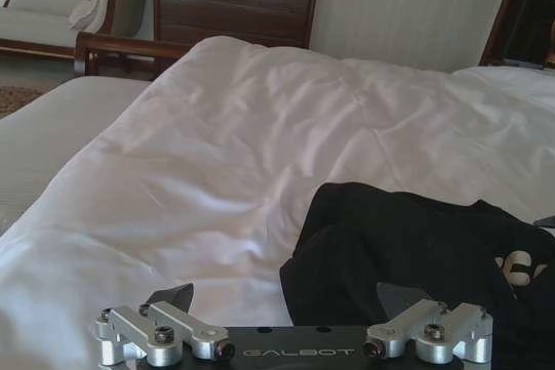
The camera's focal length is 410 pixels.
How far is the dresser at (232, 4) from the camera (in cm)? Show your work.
Physical size: about 112.5 cm
Edges: (153, 1), (314, 8)
Size in the image = sqrt((314 - 153)^2 + (8 - 1)^2) = 161 px
Depth = focal length * physical size / size in the image = 410 * 112.5 / 161 = 286.5 cm
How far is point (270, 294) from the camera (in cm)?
36.8
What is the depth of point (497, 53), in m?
3.262
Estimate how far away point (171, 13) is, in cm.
283.8
